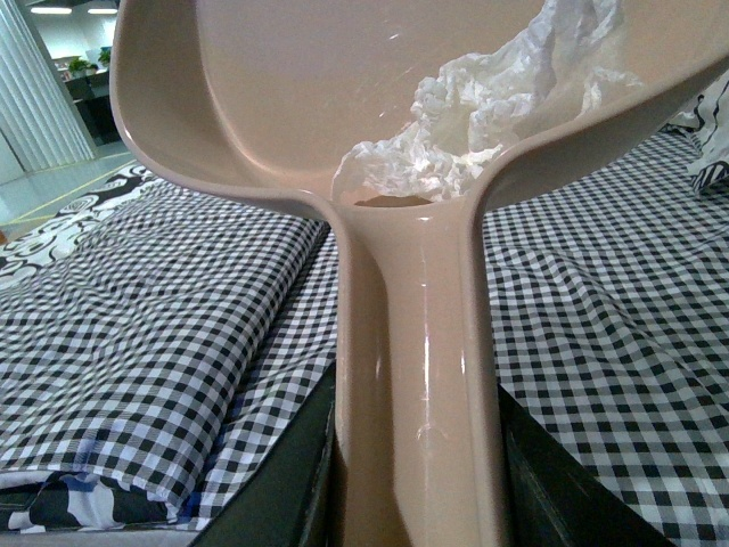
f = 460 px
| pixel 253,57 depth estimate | 20.6 cm |
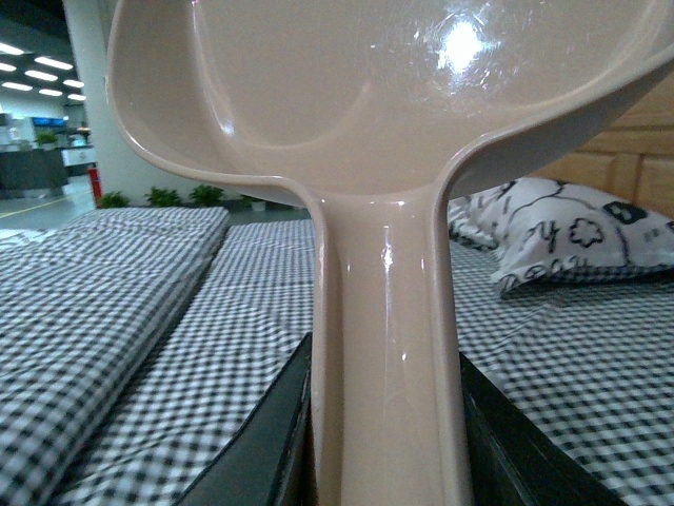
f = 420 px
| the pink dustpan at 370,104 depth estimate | 17.1 cm |
